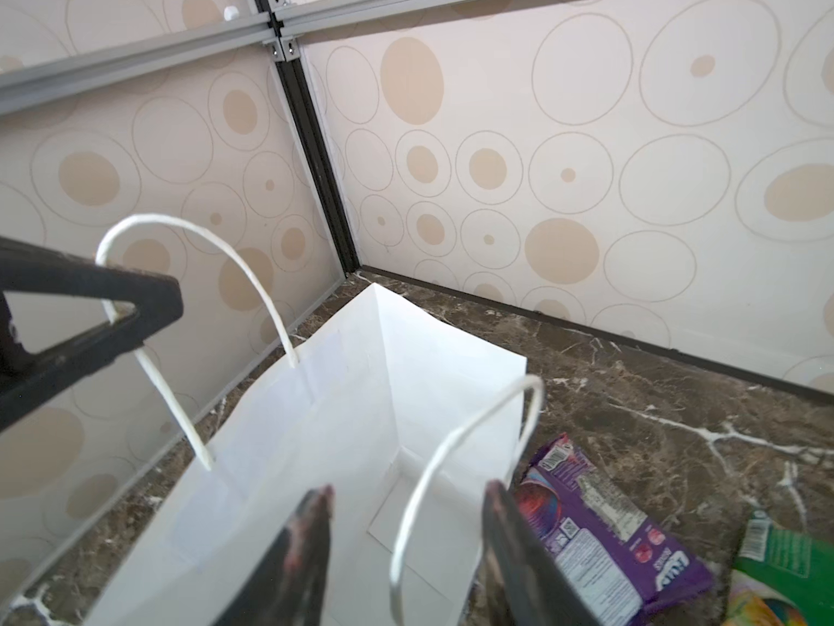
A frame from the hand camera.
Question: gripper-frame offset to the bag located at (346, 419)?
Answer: Left: 1.7 inches, down: 4.6 inches, forward: 5.8 inches

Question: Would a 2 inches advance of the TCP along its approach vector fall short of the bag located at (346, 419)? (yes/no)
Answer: Yes

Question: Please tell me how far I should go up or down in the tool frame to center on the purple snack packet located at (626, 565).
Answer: Down: 9.7 inches

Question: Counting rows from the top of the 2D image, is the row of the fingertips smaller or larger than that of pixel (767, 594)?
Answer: Smaller

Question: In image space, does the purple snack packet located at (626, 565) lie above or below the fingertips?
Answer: Below

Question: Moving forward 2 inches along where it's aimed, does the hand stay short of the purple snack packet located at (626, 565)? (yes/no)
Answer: Yes

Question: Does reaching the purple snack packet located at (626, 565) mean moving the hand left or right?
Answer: Right

